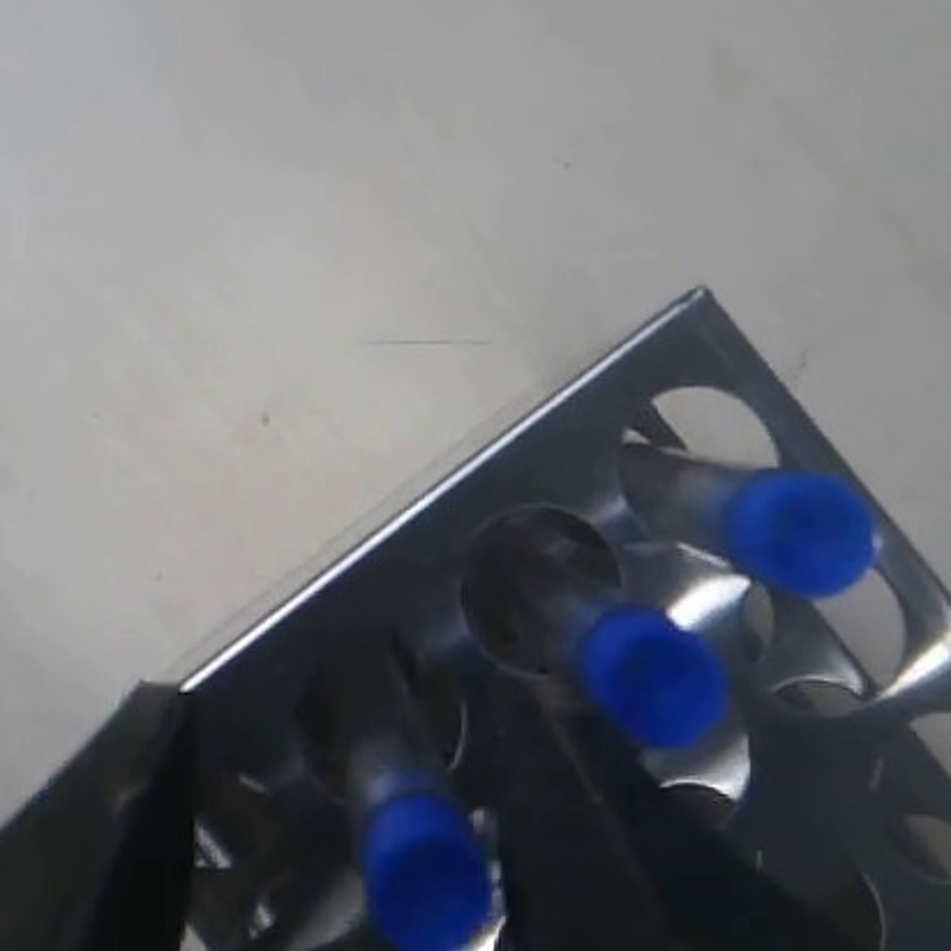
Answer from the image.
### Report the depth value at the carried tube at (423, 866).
3.9 inches

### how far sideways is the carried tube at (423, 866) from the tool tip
0.2 inches right

